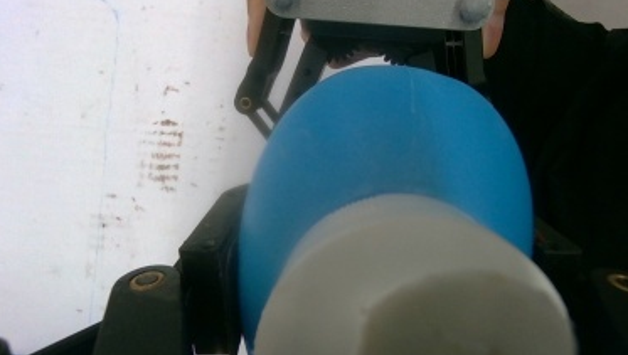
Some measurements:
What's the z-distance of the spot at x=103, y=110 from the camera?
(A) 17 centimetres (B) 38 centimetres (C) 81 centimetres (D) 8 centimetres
B
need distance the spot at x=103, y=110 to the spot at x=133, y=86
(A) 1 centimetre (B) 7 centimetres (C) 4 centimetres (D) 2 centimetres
C
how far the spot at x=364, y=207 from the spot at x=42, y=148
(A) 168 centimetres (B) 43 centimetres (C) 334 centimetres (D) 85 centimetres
B
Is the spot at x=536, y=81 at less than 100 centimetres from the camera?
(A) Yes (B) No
A
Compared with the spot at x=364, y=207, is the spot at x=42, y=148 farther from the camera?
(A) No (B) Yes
B
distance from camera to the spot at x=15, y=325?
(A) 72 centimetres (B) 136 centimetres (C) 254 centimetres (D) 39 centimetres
D
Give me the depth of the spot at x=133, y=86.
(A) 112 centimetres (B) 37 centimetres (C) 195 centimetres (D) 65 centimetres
B
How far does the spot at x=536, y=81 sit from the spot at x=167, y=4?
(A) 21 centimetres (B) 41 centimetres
B
